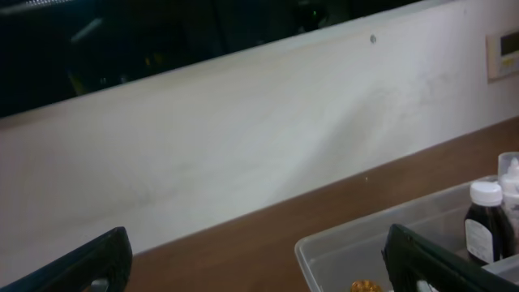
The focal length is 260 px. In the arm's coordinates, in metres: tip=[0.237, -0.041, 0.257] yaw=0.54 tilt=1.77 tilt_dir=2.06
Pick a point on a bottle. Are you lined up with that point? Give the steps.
Bottle: at (489, 231)
Spot straight below the gripper: below the picture
Gap right in the picture ≈ 0.250 m
Gap up in the picture ≈ 0.214 m
Picture right, in the arm's axes = (cos(yaw), sin(yaw)) = (cos(0.54), sin(0.54)) = (0.858, 0.514)
Picture up, in the arm's axes = (-sin(yaw), cos(yaw)) = (-0.514, 0.858)
Move = gap right * picture right + gap up * picture up = 0.250 * (0.858, 0.514) + 0.214 * (-0.514, 0.858) = (0.105, 0.312) m
Target = tip + move = (0.237, -0.041) + (0.105, 0.312) = (0.342, 0.271) m
Distance to move = sqrt(0.105^2 + 0.312^2) = 0.329 m
Lined up (within 0.02 m)? 0.329 >= 0.02, so no
